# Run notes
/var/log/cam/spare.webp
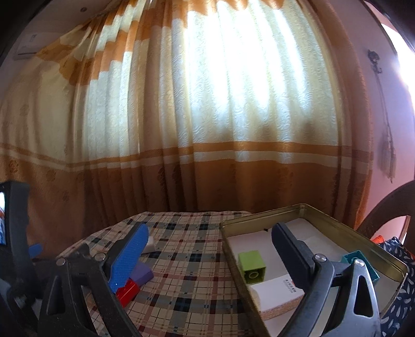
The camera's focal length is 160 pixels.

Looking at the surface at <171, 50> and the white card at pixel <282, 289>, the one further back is the surface at <171, 50>.
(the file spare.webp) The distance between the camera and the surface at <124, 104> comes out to 70.4 cm.
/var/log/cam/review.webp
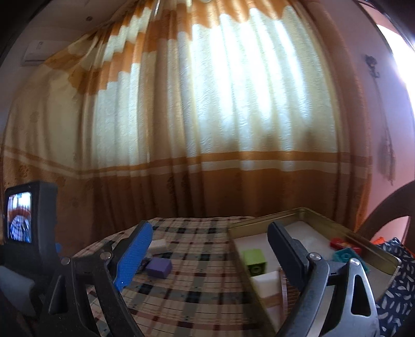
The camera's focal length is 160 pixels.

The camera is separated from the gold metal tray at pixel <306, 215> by 32.4 cm.
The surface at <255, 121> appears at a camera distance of 53.3 cm.
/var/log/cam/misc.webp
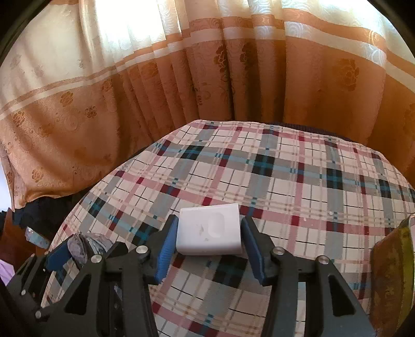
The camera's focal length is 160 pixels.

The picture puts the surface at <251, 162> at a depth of 16.4 cm.
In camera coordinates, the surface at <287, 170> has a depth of 15.0 cm.
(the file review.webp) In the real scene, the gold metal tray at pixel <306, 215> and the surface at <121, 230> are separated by 116.7 cm, point to point.
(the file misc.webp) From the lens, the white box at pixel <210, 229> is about 10.9 cm away.
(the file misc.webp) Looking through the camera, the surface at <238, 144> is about 18.1 cm away.
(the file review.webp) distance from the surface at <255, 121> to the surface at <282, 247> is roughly 52.8 cm
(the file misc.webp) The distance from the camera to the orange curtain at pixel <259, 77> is 33.3 cm.
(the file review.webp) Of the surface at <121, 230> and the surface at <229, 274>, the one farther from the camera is the surface at <121, 230>.
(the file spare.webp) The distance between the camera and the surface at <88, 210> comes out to 96.1 cm.
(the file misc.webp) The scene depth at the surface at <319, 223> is 11.2 cm.
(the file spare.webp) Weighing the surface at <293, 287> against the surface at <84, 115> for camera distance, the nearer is the surface at <293, 287>.
